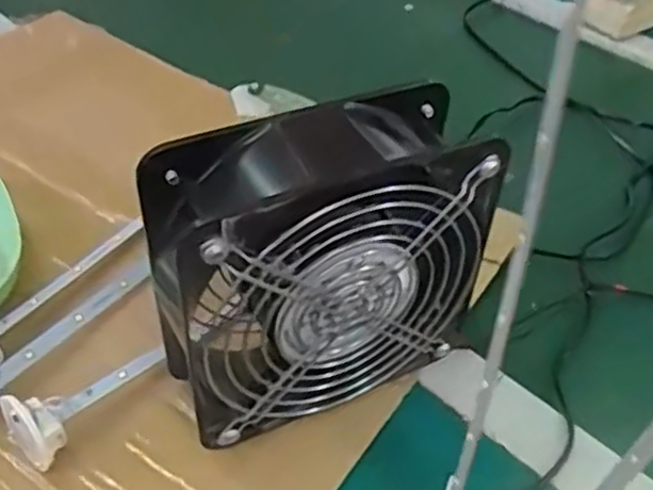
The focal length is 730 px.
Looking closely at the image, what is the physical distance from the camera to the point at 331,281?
30.5cm

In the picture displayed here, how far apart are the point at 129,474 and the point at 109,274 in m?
0.127

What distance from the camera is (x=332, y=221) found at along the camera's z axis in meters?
0.277

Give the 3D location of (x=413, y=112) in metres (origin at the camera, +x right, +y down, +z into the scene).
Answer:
(0.040, -0.060, 0.332)

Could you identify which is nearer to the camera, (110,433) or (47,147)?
(110,433)

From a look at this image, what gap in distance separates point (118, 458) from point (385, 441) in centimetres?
13.1

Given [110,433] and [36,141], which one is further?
[36,141]

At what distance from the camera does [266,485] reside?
0.346 meters

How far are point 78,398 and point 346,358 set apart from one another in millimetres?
134

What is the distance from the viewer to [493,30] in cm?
72.0

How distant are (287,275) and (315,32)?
776 mm

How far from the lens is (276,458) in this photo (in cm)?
35.7

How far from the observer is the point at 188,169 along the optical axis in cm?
29.2

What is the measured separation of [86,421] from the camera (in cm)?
35.7

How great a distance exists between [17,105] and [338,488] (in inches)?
16.79

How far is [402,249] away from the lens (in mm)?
312

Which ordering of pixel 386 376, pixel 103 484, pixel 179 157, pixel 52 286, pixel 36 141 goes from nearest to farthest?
pixel 179 157 < pixel 103 484 < pixel 386 376 < pixel 52 286 < pixel 36 141

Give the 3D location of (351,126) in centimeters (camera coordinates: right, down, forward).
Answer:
(1.1, -5.2, 31.7)

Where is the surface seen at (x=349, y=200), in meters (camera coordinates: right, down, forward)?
(0.009, -0.017, 0.276)

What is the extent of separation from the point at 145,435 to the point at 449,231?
0.180 metres

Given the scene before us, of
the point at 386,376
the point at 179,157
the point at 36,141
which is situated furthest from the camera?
the point at 36,141

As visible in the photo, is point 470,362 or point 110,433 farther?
point 470,362

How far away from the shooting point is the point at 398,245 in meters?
0.309
